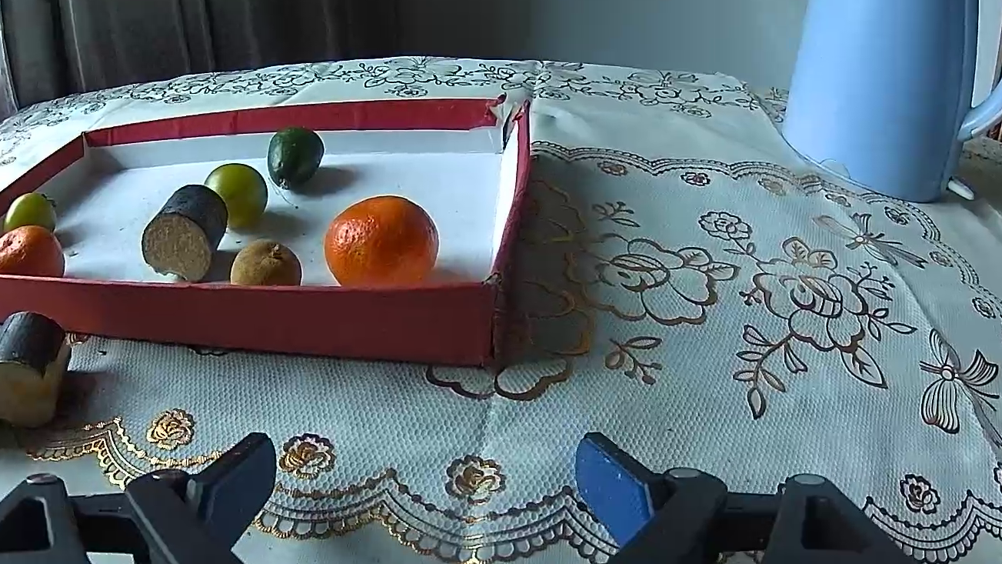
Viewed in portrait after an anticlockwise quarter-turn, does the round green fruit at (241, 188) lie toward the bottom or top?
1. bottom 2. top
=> 1
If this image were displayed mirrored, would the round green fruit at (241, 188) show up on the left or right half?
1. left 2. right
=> 2
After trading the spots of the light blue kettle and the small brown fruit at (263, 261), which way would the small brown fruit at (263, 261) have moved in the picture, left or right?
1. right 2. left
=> 1
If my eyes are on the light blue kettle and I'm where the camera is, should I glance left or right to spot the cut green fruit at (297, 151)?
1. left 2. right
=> 1
